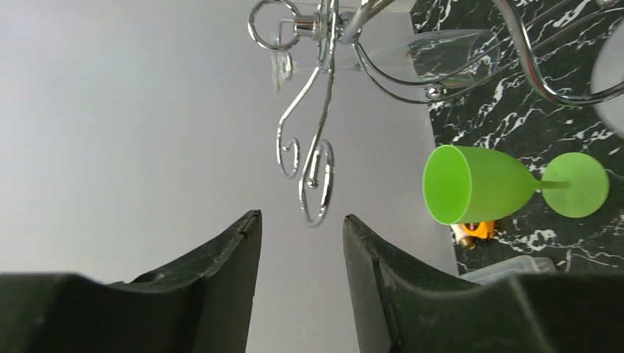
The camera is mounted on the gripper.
(1) Align with the silver rack at (x=332, y=29): left or right?
Solution: right
(2) How far is the fingertip position from the green goblet at (x=480, y=184), in m? Leave out the unit.
Solution: 0.221
(3) I need the approach-axis distance from the fingertips to the silver rack at (x=332, y=29). (in m) Leave out the unit.
Solution: 0.101
